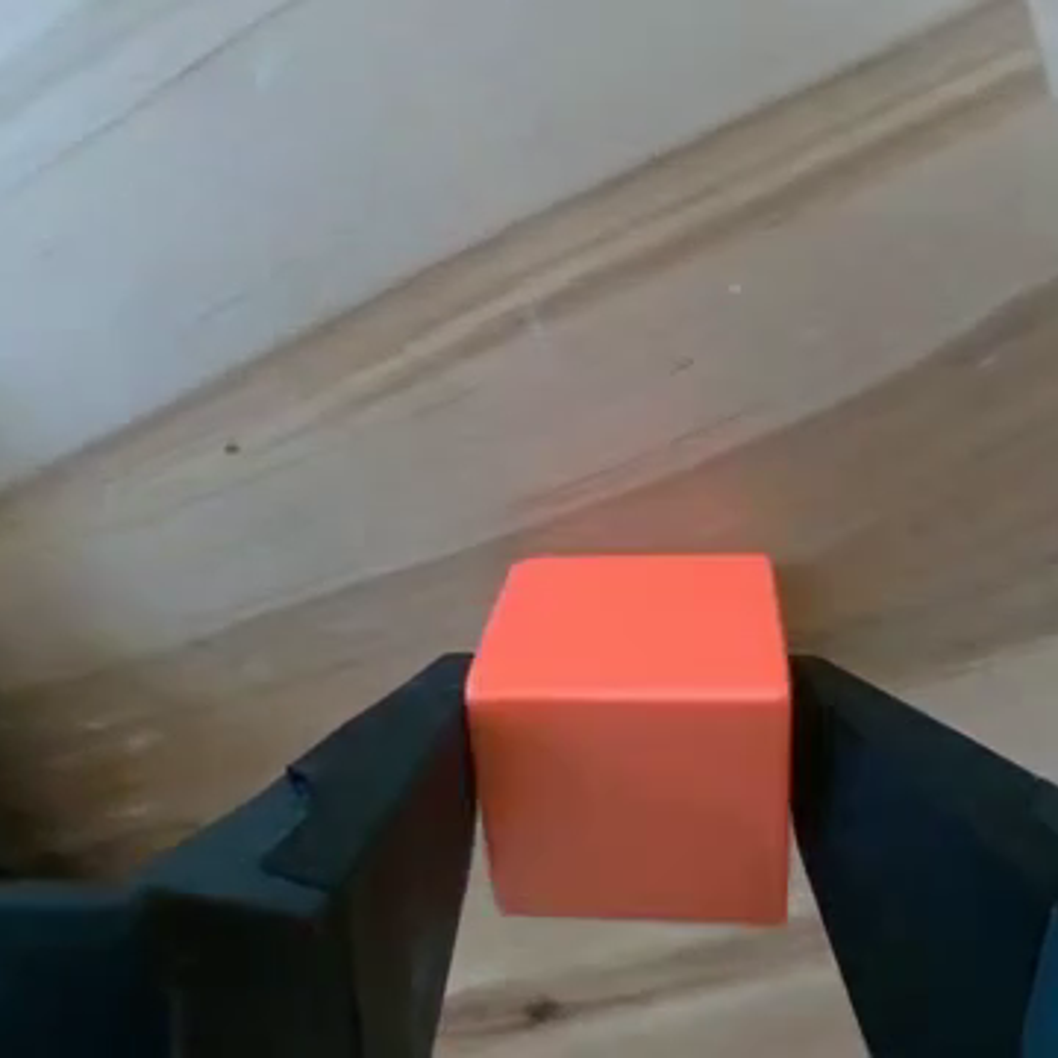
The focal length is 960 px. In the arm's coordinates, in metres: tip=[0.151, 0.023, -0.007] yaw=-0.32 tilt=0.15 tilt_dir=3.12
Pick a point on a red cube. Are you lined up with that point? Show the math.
Red cube: at (636, 733)
Going straight down, the gripper lands at: (646, 704)
Gap right in the image ≈ -0.001 m
Gap up in the image ≈ 0.008 m, after correcting for the viewing angle (in raw pixels, the point is below the landing spot)
Image right, in the arm's axes = (cos(yaw), sin(yaw)) = (cos(-0.32), sin(-0.32)) = (0.949, -0.315)
Image up, in the arm's axes = (-sin(yaw), cos(yaw)) = (0.315, 0.949)
Move = gap right × image right + gap up × image up = -0.001 × (0.949, -0.315) + 0.008 × (0.315, 0.949) = (0.002, 0.008) m
Target = tip + move = (0.151, 0.023) + (0.002, 0.008) = (0.153, 0.031) m
Length of the move = √(0.002² + 0.008²) = 0.008 m
Lined up (within 0.02 m)? 0.008 < 0.02, so yes
